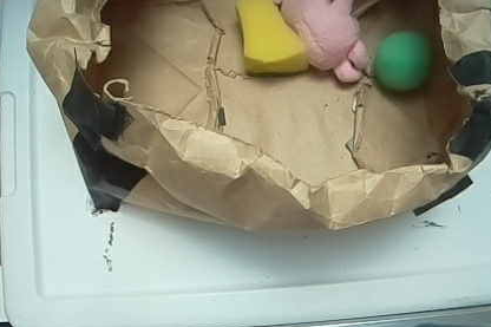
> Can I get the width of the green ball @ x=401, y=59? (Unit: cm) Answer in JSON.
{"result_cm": 3.8}
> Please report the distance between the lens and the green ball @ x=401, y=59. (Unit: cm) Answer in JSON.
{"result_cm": 26.1}
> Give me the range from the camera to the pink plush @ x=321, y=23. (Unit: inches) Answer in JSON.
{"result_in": 10.3}
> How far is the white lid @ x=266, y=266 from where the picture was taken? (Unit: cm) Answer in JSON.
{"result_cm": 28.2}
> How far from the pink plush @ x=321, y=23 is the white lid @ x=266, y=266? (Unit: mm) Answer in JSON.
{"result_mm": 173}
